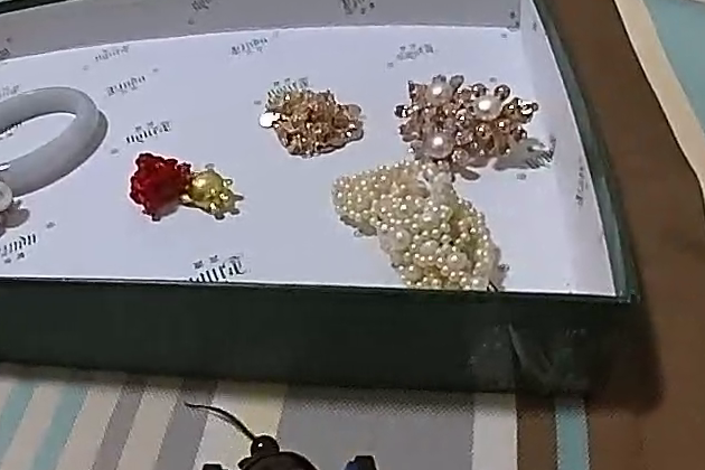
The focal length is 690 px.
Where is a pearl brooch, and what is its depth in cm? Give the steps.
Position in the image: (436, 241)
Edges: (389, 260), (456, 194)
Size in the image = sqrt((456 - 389)^2 + (260 - 194)^2) = 94 px
True size: about 2.6 cm
Depth = focal length * true size / size in the image = 690 * 2.6 / 94 = 19.1 cm
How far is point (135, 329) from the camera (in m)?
0.162
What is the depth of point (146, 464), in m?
0.160
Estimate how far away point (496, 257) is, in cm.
18.2
